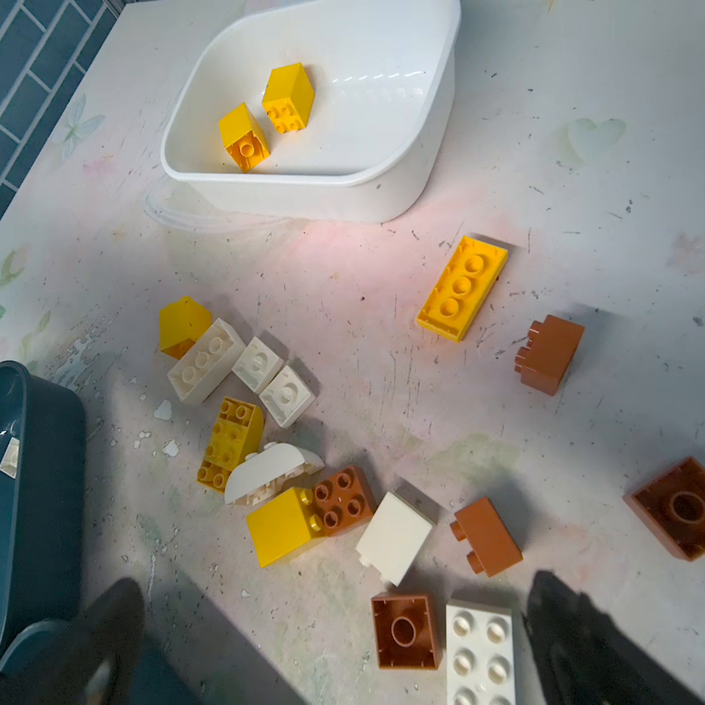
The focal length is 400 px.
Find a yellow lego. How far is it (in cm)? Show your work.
Position in the image: (456, 297)
Opposite edges: (436, 333), (486, 243)
Size in the image = √((486 - 436)² + (333 - 243)²) = 103 px
Physical size ≈ 6.7 cm
Distance = focal length × physical size / size in the image = 400 × 6.7 / 103 = 26.0 cm
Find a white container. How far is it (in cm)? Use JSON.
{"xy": [374, 50], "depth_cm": 34.0}
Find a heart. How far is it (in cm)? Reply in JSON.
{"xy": [594, 138], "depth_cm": 27.1}
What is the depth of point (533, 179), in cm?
27.9
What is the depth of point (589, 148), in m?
0.270
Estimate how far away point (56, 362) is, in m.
0.442
